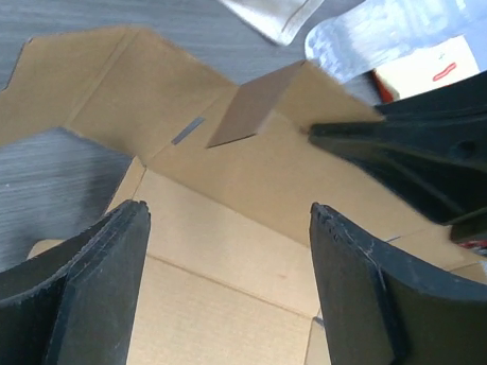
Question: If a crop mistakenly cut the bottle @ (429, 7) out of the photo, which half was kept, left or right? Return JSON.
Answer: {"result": "left"}

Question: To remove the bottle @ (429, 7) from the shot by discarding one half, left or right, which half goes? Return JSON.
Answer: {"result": "right"}

